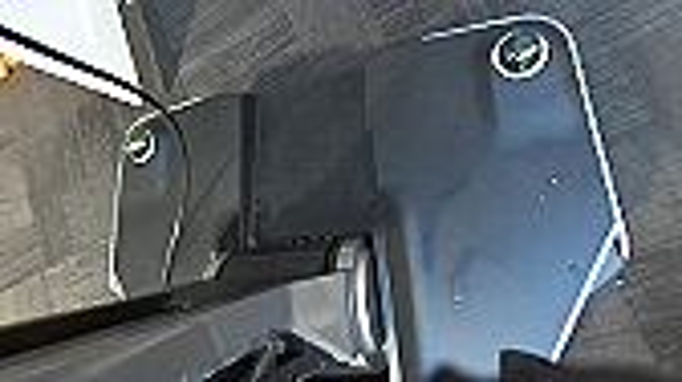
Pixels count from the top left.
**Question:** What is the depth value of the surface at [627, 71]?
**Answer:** Around 0.454 m.

